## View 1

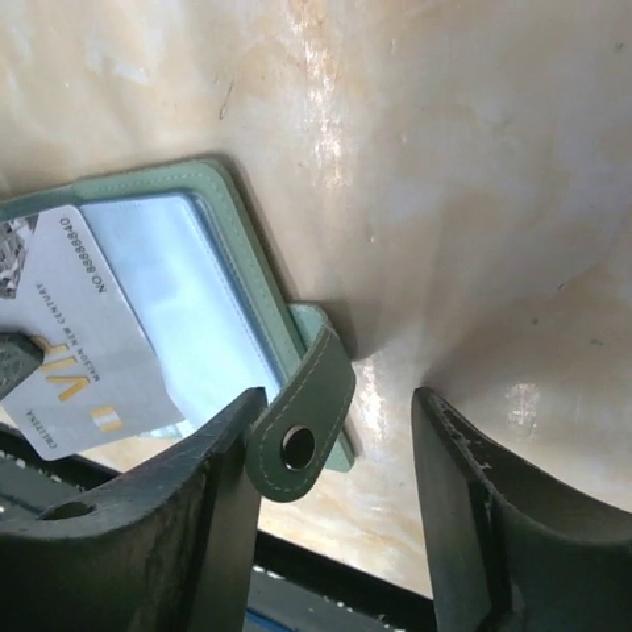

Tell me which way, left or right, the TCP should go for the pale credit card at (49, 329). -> left
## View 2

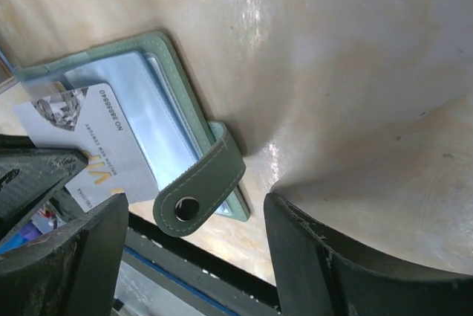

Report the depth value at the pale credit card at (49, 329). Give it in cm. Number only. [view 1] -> 17.6
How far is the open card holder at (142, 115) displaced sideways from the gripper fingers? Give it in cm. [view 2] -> left 2.6
